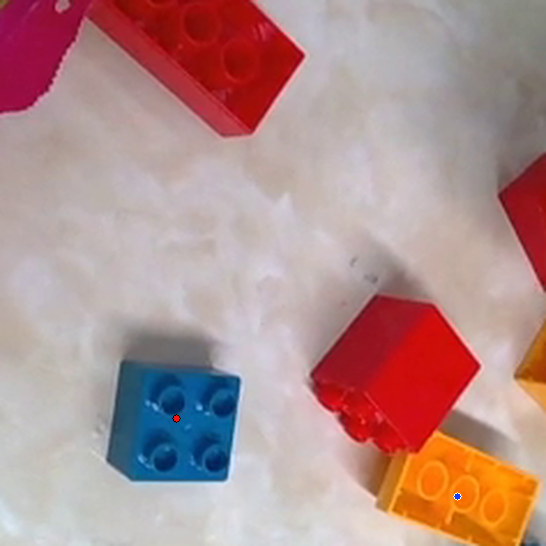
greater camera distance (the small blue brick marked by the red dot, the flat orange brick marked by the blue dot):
The flat orange brick.
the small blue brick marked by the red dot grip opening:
3.5cm.
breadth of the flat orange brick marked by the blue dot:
3.1cm.
